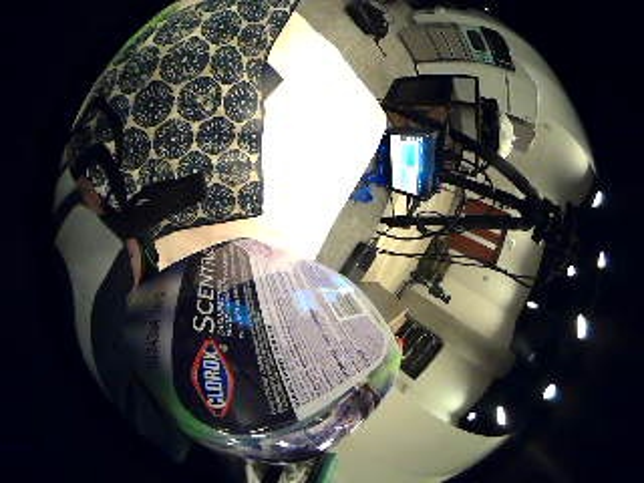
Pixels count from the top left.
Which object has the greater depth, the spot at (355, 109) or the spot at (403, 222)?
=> the spot at (403, 222)
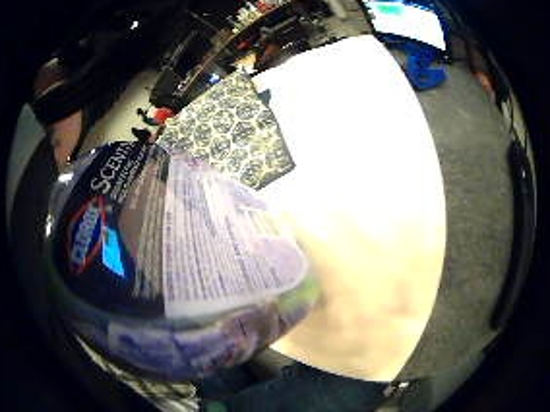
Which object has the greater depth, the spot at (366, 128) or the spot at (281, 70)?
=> the spot at (281, 70)
